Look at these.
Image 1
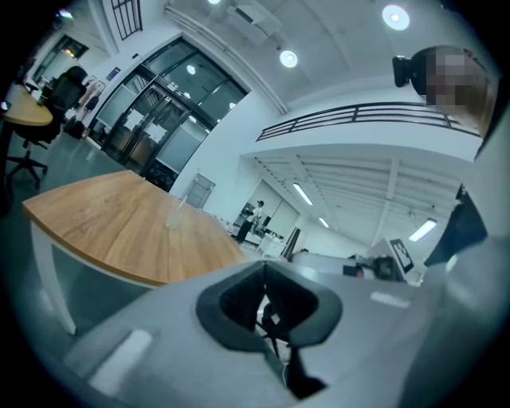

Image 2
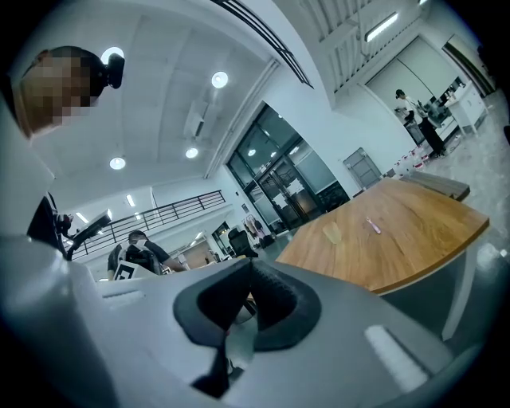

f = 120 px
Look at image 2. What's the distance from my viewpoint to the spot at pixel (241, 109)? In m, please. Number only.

3.52

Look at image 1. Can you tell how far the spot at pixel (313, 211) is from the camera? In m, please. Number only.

4.97

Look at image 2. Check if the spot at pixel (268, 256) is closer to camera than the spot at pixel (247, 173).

Yes

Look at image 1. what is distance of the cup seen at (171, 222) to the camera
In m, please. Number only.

0.49

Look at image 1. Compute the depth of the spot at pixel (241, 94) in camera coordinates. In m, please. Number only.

3.29

